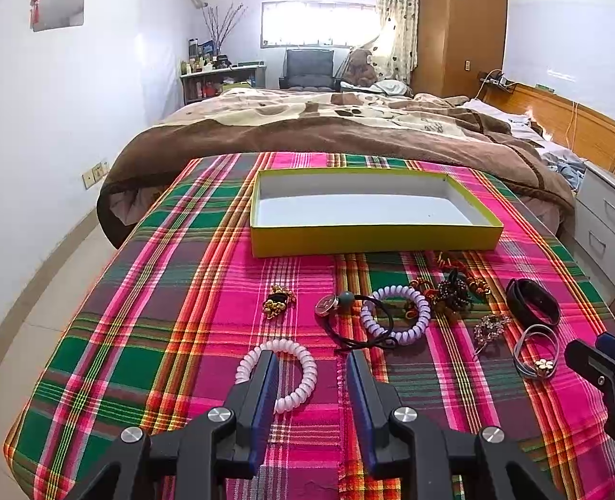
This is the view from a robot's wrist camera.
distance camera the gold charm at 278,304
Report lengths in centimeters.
21.9
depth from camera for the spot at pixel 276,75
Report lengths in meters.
2.625
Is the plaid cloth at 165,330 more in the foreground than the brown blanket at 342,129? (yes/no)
Yes.
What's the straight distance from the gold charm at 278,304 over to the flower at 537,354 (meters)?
0.225
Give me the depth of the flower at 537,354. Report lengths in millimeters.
182
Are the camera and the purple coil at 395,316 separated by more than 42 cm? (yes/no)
No.
